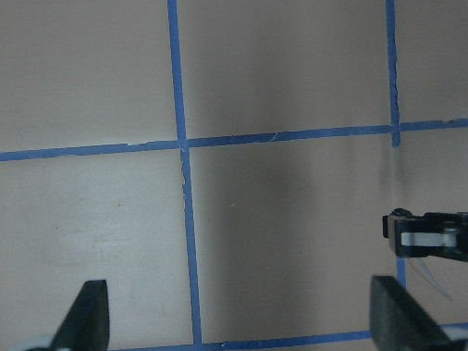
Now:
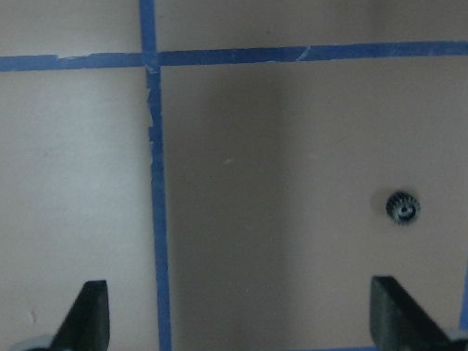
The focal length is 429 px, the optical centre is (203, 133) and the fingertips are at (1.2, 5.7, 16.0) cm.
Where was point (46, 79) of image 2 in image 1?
[119, 158]
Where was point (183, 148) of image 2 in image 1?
[205, 198]
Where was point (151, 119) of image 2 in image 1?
[183, 179]
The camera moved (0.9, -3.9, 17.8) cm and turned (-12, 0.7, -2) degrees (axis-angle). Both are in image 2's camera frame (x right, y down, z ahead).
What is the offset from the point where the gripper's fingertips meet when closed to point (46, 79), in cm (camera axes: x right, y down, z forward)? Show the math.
In image 1: (119, 158)
Lens distortion: small
Corrected for the turn = (119, 158) rotated by (12, -0.7, 2) degrees = (113, 64)
Parallax in x = 113 - 46 = 67 px
Pixels from centre = 113 - 203 = -90 px
Depth = (focal length * move right - pixels from centre * move ahead) / parallax = (429 * 0.9 - (-90) * 17.8) / 67 = (386.1 - (-1602)) / 67 = 1988.1 / 67 = 29.7 cm
Right of the camera = (x - centre x) * depth / focal length = (46 - 203) * 29.7 / 429 = -10.9 cm
Down from the camera = (y - centre y) * depth / focal length = (79 - 133) * 29.7 / 429 = -3.7 cm
Offset = (right, down, depth) - fingertips = (-10.9, -3.7, 29.7) - (1.2, 5.7, 16.0) = (-12.1, -9.4, 13.7) cm
Would the fingertips close on that exact spot? no
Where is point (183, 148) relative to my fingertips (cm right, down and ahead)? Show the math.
In image 1: (205, 198)
Lens distortion: small
Corrected for the turn = (205, 198) rotated by (12, -0.7, 2) degrees = (199, 108)
Parallax in y = 108 - 148 = -40 px
Pixels from centre = 108 - 133 = -25 px
Depth = (focal length * move down - pixels from centre * move ahead) / parallax = (429 * (-3.9) - (-25) * 17.8) / (-40) = (-1673.1 - (-445)) / (-40) = -1228.1 / (-40) = 30.7 cm
Right of the camera = (x - centre x) * depth / focal length = (183 - 203) * 30.7 / 429 = -1.4 cm
Down from the camera = (y - centre y) * depth / focal length = (148 - 133) * 30.7 / 429 = 1.1 cm
Offset = (right, down, depth) - fingertips = (-1.4, 1.1, 30.7) - (1.2, 5.7, 16.0) = (-2.6, -4.6, 14.7) cm
Would the fingertips close on that exact spot? no
